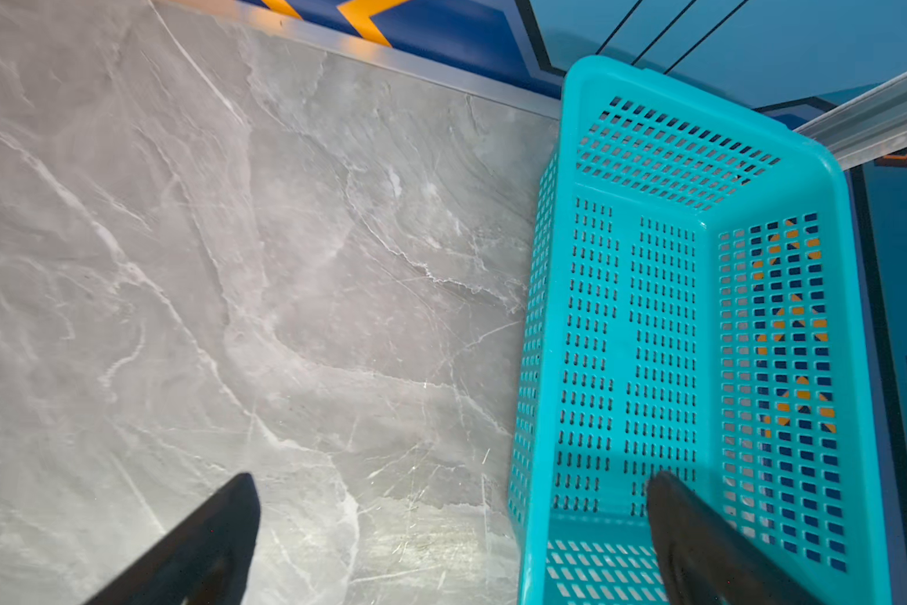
> Give the lateral move that would center the gripper on the teal perforated basket near (x=692, y=103).
1: left: 0.179 m
2: right: 0.179 m
2
> How far forward until the jaws are level with the teal perforated basket near (x=692, y=103)?
1: 0.986 m
2: 0.257 m
3: 0.504 m
4: 0.131 m
2
